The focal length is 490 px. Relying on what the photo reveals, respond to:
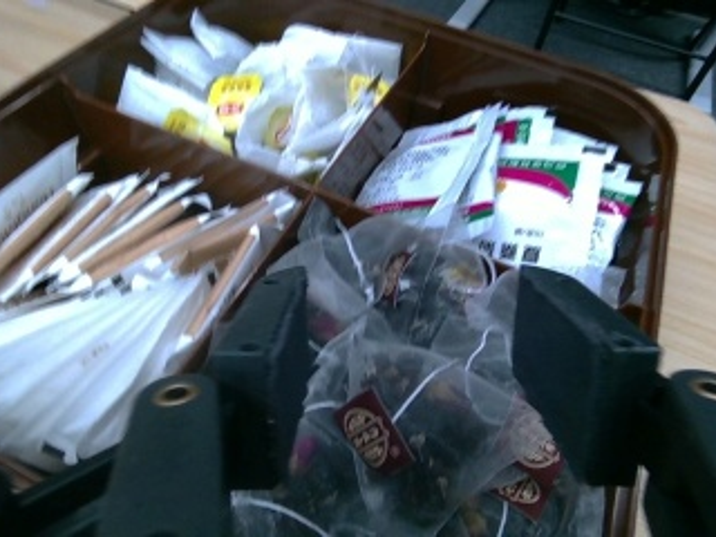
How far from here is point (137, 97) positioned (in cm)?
22.6

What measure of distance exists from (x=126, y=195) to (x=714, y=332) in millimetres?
277

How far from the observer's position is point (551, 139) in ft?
0.743

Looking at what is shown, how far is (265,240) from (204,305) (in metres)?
0.032

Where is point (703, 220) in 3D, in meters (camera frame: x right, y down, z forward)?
(0.199, -0.028, 0.272)

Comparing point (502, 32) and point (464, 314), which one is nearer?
point (464, 314)

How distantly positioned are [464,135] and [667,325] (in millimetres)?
134

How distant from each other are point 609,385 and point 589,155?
171mm

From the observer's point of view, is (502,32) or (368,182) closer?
(368,182)

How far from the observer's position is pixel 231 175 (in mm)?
200

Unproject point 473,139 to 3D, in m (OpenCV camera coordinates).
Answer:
(0.053, -0.059, 0.220)

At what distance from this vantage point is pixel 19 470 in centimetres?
12.3

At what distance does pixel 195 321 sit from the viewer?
15.8cm

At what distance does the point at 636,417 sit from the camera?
0.071 meters

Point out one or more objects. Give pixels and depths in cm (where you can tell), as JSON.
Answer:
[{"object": "brown box", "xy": [670, 146], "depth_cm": 20.8}, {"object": "tea bags", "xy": [390, 437]}]

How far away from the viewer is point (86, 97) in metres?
0.213

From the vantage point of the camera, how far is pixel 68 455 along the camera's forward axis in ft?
0.438

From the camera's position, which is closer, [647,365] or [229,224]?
[647,365]
